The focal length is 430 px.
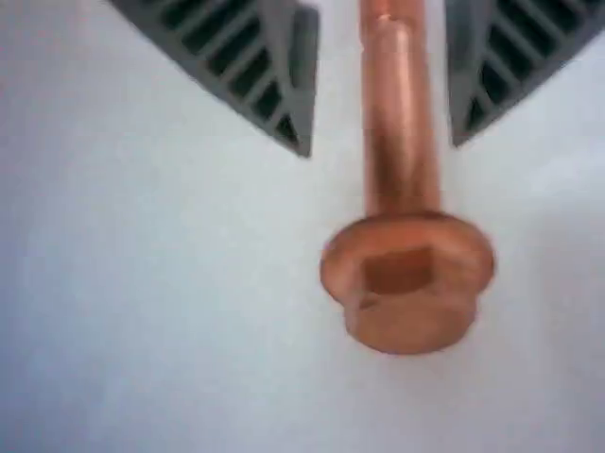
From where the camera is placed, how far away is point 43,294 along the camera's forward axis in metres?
0.158

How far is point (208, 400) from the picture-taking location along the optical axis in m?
0.189

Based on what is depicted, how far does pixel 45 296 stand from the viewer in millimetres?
158

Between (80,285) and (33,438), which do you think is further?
(33,438)

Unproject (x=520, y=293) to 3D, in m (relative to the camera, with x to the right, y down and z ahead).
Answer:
(0.079, 0.025, 0.149)

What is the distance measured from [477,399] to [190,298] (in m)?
0.129

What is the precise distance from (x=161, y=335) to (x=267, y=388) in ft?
0.169

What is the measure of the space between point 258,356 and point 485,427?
11.2 cm

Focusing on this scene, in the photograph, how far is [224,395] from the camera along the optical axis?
0.612 feet

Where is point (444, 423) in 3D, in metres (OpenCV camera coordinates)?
(0.069, 0.091, 0.195)

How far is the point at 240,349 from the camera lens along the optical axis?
169 mm

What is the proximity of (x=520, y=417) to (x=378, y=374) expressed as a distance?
0.072m

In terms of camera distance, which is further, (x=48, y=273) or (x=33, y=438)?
(x=33, y=438)

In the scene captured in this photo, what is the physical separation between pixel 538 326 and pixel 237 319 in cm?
11.0

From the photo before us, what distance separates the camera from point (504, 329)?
15.9cm

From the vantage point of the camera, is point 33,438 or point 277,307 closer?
point 277,307

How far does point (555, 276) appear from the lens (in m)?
0.144

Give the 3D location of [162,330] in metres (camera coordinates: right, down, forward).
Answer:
(-0.049, 0.042, 0.164)

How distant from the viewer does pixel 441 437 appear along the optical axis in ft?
0.663

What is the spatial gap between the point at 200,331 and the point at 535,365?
13.2 centimetres

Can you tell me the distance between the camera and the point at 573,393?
0.590 ft
